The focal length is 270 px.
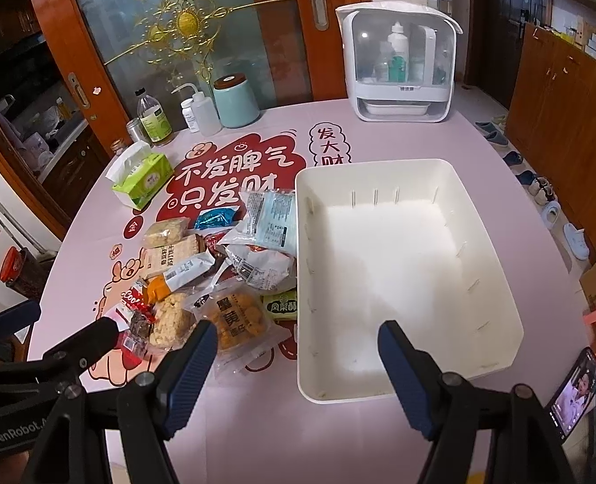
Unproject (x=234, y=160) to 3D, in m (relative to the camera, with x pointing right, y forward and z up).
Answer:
(-0.144, 0.591, 0.188)

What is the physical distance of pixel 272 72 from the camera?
691mm

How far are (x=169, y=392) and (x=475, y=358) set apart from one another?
35.2 cm

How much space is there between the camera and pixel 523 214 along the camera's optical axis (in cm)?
38.5

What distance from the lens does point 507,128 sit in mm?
1586

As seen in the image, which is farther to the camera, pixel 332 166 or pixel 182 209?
pixel 182 209

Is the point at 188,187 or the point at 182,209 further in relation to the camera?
the point at 188,187

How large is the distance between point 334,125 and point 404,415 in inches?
24.22

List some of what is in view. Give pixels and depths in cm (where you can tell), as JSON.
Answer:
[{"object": "clear window", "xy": [399, 67]}, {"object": "teal canister", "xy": [236, 98], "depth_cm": 61.3}, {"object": "white plastic bin", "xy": [490, 254], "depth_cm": 27.1}]

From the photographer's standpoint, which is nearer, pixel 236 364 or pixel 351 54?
pixel 236 364

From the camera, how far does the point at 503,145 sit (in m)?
1.59

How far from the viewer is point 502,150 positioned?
1553 mm

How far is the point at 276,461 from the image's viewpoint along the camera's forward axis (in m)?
0.24

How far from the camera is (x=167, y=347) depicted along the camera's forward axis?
12.87 inches

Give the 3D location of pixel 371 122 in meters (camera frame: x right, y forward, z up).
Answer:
(0.181, 0.608, 0.295)

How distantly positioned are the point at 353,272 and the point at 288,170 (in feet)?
0.87

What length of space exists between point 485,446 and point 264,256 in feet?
1.25

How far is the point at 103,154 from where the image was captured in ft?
4.84
